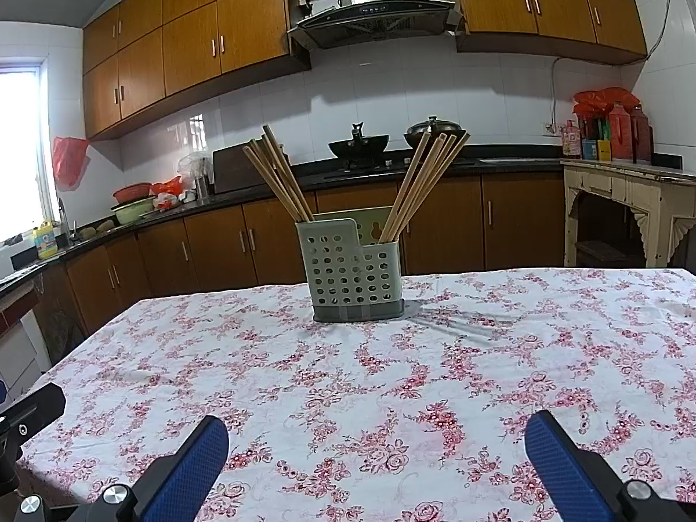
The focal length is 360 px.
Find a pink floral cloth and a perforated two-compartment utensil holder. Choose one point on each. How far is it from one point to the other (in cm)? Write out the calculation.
Pink floral cloth: pixel (379, 485), depth ≈ 24.1 cm
Perforated two-compartment utensil holder: pixel (354, 273), depth ≈ 46.6 cm
Difference across the image ≈ 18.1 cm
Depth difference = 46.6 - 24.1 = 22.5 cm
Straight-line distance = sqrt(difference across the image^2 + depth difference^2) = sqrt(18.1^2 + 22.5^2) = 28.9 cm
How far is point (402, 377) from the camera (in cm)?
36.2
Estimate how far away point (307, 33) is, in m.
1.43
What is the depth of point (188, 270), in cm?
178.1
